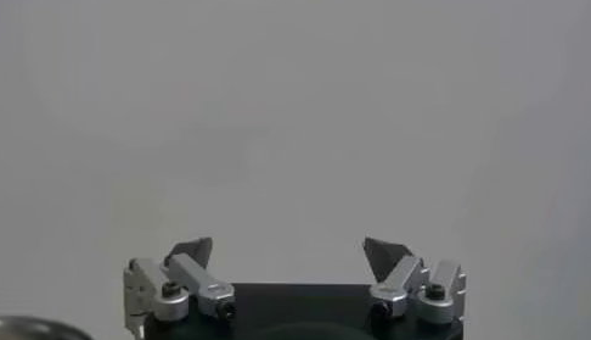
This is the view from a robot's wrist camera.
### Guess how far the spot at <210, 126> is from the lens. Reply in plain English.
That's 608mm.

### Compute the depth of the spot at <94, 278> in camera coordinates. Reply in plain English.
Estimated at 632mm.

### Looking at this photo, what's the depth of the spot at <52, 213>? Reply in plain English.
It's roughly 671mm from the lens.

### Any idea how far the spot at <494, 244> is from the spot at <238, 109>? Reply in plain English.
My estimate is 396mm.

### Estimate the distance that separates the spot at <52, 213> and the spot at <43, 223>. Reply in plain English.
Around 26mm, point to point.

